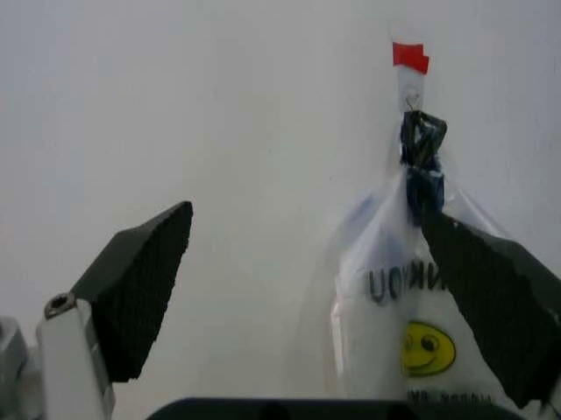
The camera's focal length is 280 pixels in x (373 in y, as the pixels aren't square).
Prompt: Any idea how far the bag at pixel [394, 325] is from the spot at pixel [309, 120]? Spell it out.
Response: Nine inches.

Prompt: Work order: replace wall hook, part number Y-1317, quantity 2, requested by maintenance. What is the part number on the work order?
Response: The part number is Y-1317.

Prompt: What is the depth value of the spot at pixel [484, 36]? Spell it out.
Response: Eighteen inches.

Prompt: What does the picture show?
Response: It shows a robot gripper's black fingers in front of a light plastic bag with a smiley face, hanging against a pale surface.

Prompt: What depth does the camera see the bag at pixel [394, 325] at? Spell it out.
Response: Fifteen inches.

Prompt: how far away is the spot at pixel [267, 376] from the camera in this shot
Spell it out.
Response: Sixteen inches.

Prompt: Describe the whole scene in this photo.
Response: A pale plastic bag with dark printing and a yellow smiley face hangs against a plain, light-coloured surface. Its top is gathered into a dark bundle below a strip with a red end. Two black ridged gripper fingers reach in from the left and right, and the right one overlaps part of the bag.

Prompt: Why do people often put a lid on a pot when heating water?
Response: A lid keeps the heat in, so the water boils sooner.

